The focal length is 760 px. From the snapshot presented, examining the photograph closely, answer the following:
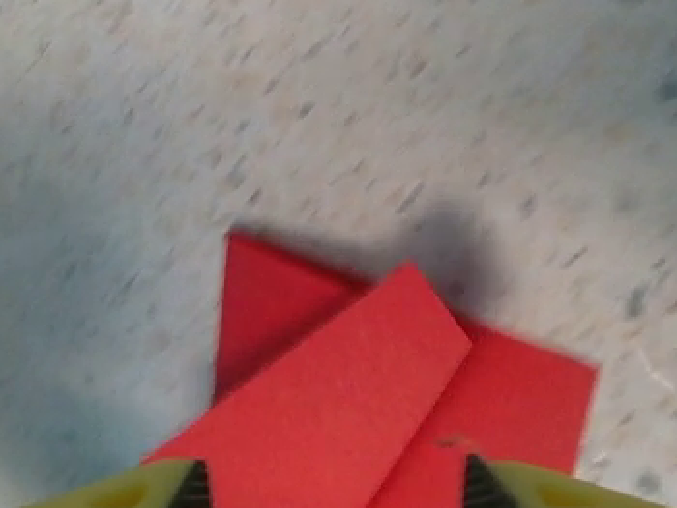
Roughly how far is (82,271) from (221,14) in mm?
99

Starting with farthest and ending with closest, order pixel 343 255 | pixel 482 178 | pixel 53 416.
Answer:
pixel 53 416 → pixel 343 255 → pixel 482 178

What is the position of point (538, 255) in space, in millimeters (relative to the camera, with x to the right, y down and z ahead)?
(37, 0, 141)

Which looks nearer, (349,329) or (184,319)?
(349,329)

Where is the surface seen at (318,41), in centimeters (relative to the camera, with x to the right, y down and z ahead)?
(-0.4, -4.7, 16.4)

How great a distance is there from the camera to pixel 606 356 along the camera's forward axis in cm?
13.6

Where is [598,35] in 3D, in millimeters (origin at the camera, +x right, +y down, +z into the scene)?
(44, -37, 127)

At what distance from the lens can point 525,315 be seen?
14.5 centimetres

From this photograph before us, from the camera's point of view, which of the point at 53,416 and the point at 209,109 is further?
the point at 53,416

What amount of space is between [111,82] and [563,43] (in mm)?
133

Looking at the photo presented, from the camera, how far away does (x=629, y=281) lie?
131 millimetres

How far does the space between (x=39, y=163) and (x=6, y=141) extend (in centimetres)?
2.1

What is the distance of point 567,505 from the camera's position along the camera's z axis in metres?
0.08

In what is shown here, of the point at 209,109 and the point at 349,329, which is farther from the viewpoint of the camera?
the point at 209,109

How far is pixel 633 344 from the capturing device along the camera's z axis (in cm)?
13.3

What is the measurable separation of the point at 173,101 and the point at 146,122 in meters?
0.01

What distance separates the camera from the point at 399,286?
15.3 cm

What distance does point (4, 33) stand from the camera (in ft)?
0.80

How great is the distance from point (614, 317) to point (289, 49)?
90mm

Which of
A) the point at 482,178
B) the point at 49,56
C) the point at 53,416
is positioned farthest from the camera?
the point at 53,416

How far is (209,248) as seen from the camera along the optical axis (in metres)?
0.20

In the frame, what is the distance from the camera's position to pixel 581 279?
0.14m

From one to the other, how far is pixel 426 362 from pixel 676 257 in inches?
2.06
